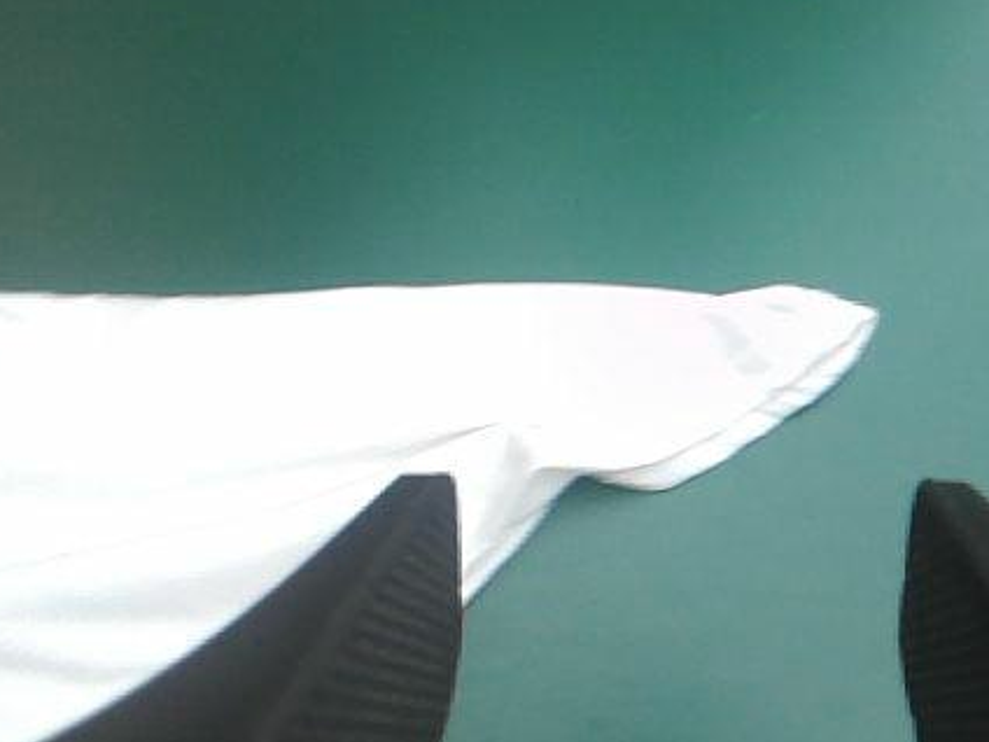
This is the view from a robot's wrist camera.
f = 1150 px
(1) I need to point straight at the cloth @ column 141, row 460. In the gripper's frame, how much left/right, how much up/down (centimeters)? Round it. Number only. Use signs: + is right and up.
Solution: [-19, -14]
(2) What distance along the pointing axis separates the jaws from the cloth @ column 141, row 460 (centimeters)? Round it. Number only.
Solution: 26
